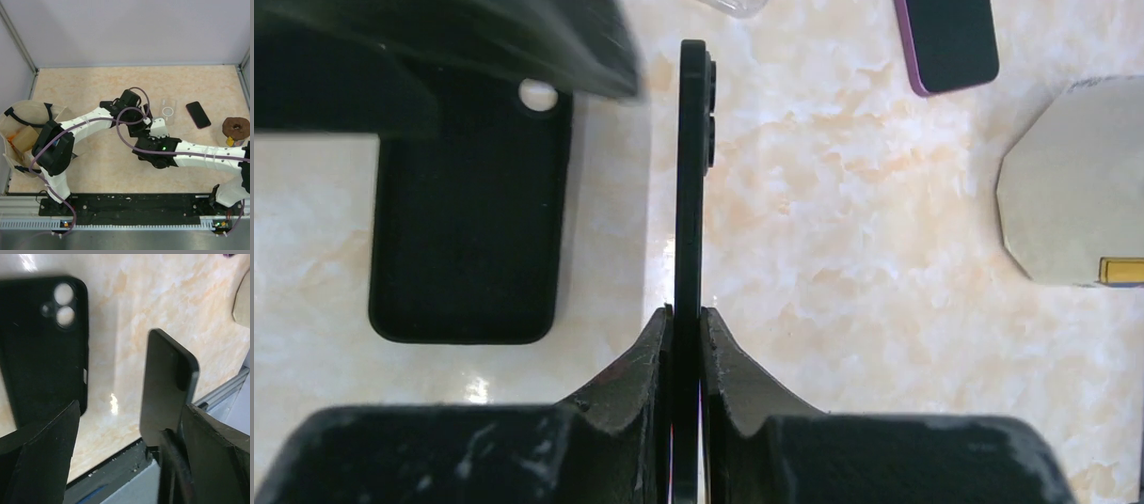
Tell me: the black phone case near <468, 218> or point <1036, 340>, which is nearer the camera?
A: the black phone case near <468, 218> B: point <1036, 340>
A

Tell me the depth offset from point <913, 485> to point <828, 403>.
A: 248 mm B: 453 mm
A

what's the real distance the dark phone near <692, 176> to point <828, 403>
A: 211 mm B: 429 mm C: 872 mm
A

